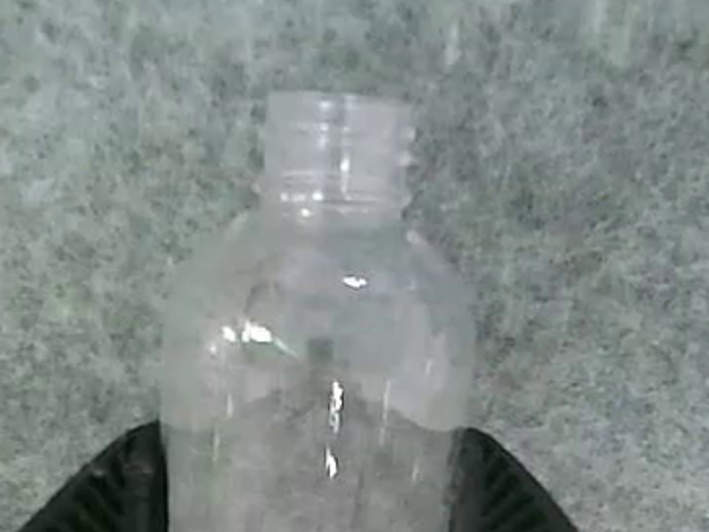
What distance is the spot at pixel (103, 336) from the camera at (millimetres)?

133 millimetres.

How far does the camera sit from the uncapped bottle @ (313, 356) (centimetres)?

12.8 centimetres.

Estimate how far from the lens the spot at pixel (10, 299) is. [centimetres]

13.0 centimetres.

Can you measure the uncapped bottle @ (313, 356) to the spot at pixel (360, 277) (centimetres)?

1.3 centimetres.

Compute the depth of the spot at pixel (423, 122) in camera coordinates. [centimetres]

13.0 centimetres.

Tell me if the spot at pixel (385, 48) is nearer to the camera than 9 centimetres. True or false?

False.

